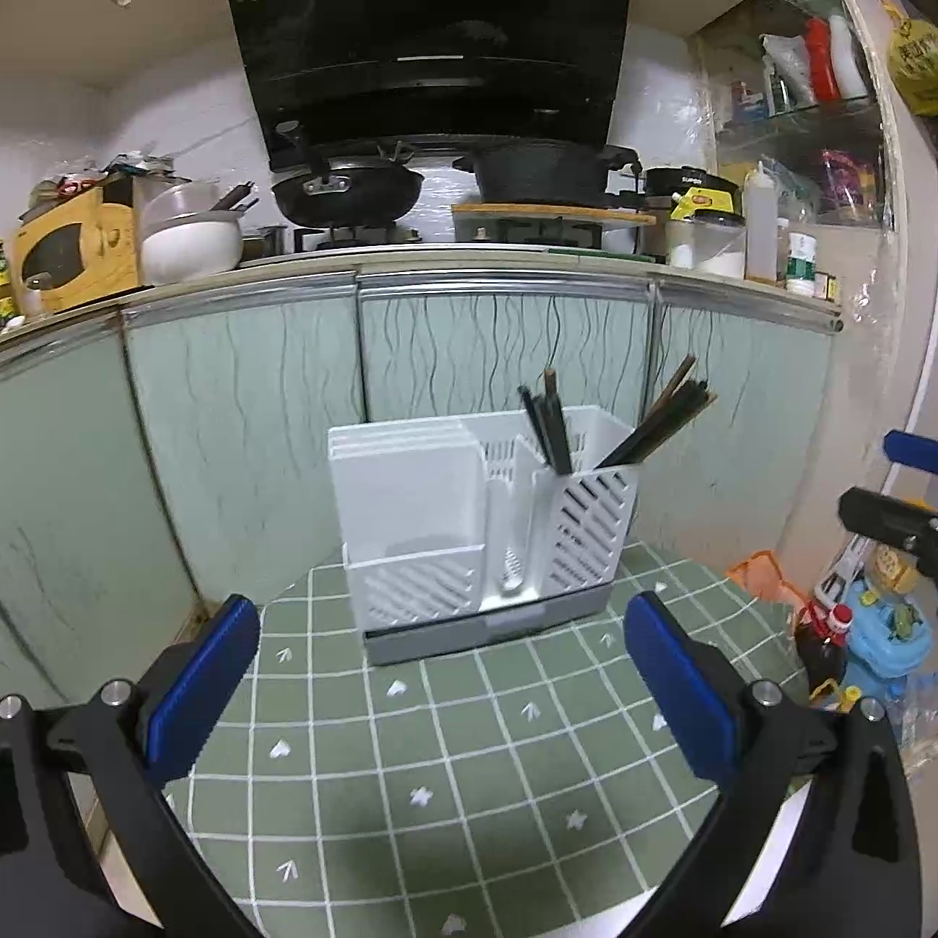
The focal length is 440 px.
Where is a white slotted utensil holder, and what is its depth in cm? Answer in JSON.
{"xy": [521, 535], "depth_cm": 33.6}
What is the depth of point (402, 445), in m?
0.313
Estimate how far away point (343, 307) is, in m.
0.613
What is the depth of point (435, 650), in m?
0.356
